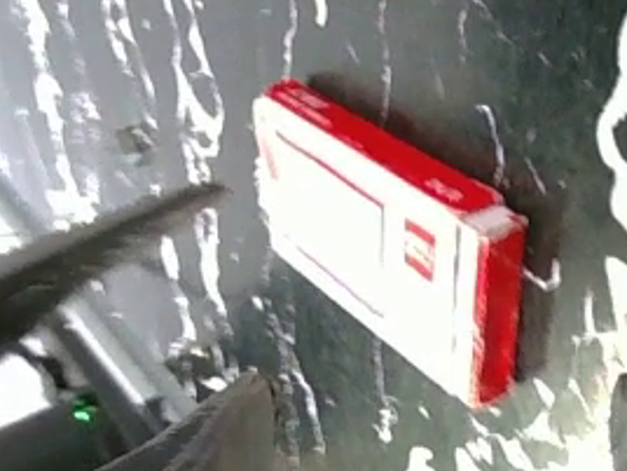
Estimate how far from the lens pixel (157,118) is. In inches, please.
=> That's 11.6 in.
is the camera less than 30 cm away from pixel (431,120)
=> yes
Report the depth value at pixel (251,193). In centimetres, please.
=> 25.1 cm, roughly.
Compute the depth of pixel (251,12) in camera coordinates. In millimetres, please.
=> The camera is 219 mm from pixel (251,12).
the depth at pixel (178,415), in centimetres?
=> 38.3 cm or so.
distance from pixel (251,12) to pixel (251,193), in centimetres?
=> 5.1 cm
